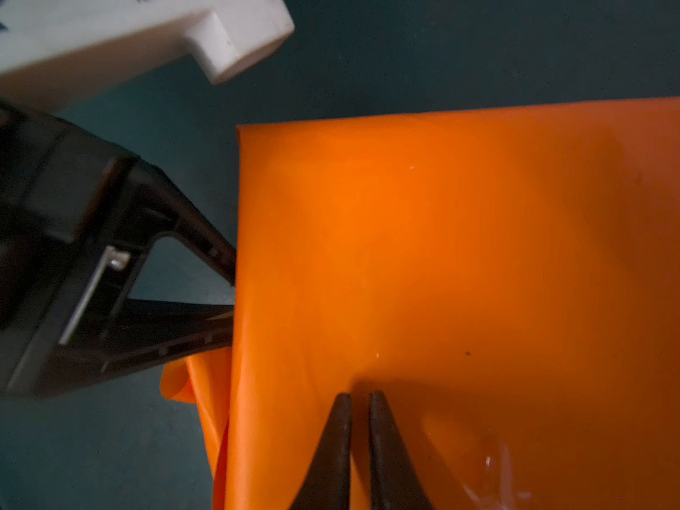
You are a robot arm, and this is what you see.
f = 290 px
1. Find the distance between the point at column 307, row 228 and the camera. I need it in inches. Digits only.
4.3
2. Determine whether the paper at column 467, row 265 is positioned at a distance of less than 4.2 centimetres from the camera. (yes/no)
No.
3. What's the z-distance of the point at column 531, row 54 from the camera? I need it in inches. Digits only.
7.0
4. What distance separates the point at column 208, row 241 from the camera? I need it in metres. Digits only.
0.107
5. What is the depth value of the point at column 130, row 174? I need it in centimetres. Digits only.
8.1
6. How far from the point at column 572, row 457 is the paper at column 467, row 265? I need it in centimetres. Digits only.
6.7
